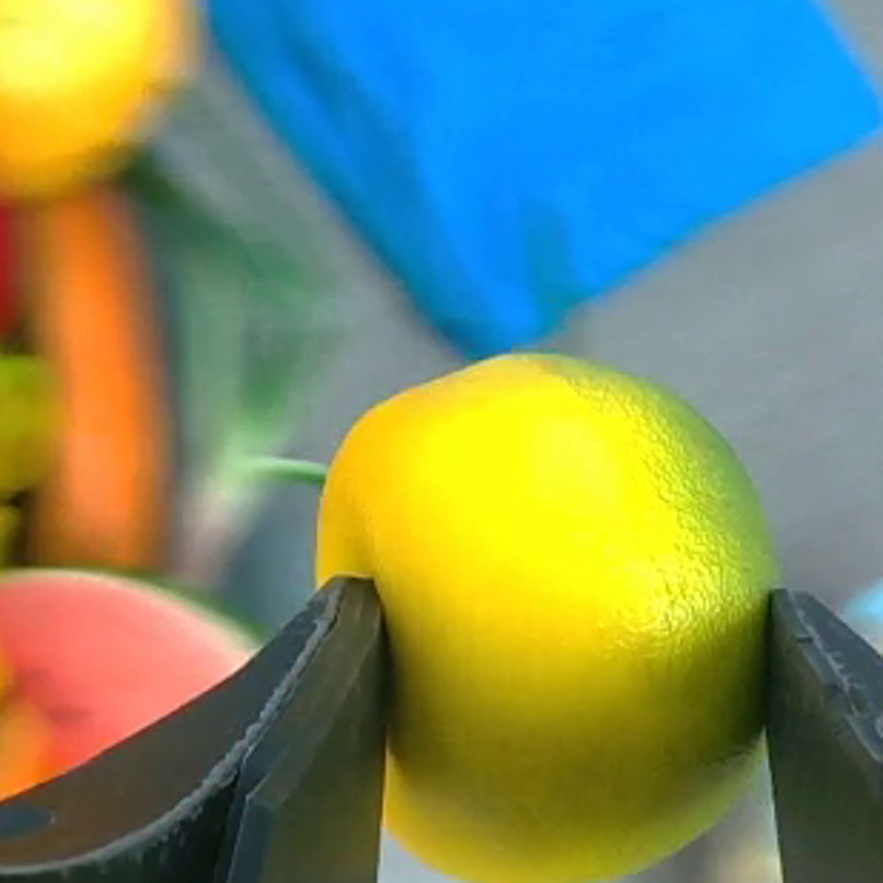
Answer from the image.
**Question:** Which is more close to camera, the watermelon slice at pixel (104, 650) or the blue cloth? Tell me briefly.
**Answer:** Closer: the watermelon slice

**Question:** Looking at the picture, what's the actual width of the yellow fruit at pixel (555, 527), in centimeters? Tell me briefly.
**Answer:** Maybe 5 centimetres.

